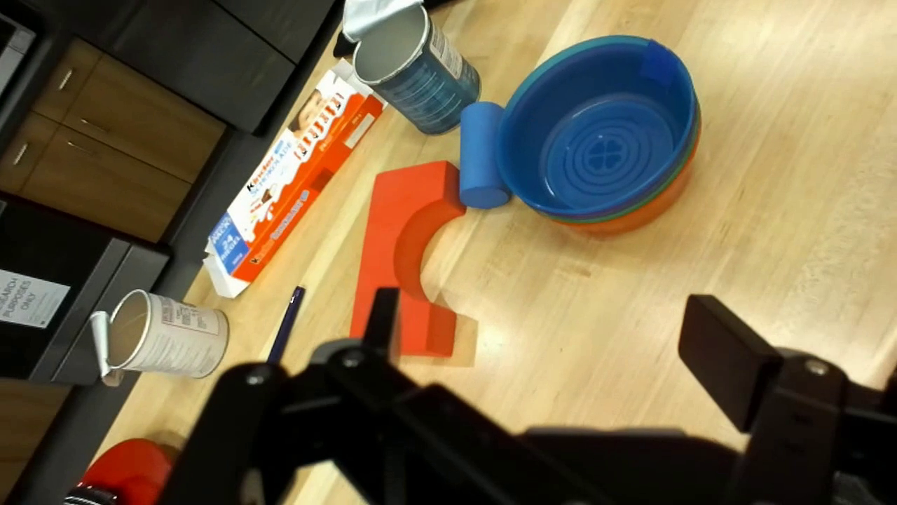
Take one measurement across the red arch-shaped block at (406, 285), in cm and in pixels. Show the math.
Actual size: about 15.8 cm
Edge pixels: (400, 352), (418, 165)
Size in the image = sqrt((418 - 400)^2 + (352 - 165)^2) = 188 px
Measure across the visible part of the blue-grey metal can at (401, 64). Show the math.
Actual size: about 7.2 cm
Edge pixels: (371, 88), (442, 32)
Size in the image = sqrt((442 - 371)^2 + (88 - 32)^2) = 90 px
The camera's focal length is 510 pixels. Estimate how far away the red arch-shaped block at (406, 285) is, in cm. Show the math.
Depth = focal length * actual size / size in the image = 510 * 15.8 / 188 = 42.9 cm
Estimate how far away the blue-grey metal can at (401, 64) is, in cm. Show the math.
Depth = focal length * actual size / size in the image = 510 * 7.2 / 90 = 40.8 cm
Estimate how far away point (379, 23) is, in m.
0.422
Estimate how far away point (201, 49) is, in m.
2.286
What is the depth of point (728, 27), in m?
0.356
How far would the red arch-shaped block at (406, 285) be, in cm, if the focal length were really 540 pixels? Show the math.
Depth = focal length * actual size / size in the image = 540 * 15.8 / 188 = 45.4 cm
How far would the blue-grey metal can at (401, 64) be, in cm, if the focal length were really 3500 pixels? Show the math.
Depth = focal length * actual size / size in the image = 3500 * 7.2 / 90 = 280.0 cm
